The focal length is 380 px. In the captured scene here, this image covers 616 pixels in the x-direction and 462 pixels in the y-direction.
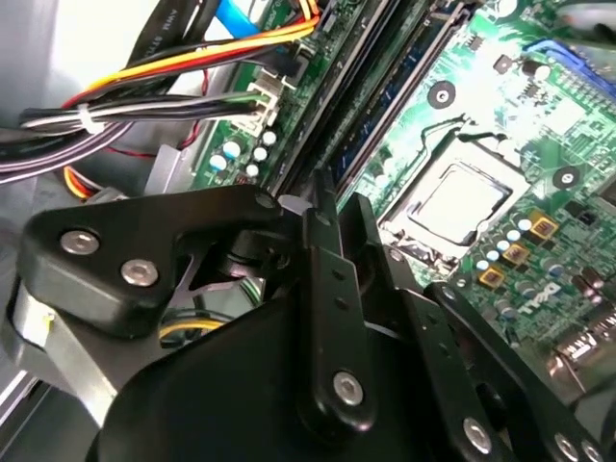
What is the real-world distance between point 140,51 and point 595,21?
0.456 ft

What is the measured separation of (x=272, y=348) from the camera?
0.238ft

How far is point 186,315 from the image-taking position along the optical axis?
0.674 ft

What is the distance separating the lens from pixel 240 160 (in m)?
0.18

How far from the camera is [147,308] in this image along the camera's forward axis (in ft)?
0.22

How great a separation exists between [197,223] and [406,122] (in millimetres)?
117

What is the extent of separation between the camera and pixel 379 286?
0.370 ft

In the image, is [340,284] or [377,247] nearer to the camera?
[340,284]

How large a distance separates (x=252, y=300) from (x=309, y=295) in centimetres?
14.5

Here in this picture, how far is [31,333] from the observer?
7.5 cm

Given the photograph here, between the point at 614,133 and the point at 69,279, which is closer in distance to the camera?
the point at 69,279

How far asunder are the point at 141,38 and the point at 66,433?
19.7 cm

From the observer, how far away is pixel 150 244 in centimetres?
7.8

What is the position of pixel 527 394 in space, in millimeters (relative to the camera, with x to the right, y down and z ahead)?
(52, 39, 88)

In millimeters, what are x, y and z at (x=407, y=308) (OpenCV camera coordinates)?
(25, 20, 96)

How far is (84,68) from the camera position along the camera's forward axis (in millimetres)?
183

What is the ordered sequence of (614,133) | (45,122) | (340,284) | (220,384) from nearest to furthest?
1. (220,384)
2. (340,284)
3. (45,122)
4. (614,133)

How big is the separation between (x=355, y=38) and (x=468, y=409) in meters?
0.13

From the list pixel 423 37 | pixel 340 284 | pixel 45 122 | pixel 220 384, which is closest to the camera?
pixel 220 384

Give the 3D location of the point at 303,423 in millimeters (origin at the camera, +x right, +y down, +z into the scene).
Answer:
(-1, 32, 61)

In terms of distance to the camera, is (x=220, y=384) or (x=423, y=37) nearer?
(x=220, y=384)

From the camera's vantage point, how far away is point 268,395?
0.06 m

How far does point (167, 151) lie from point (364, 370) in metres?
0.16
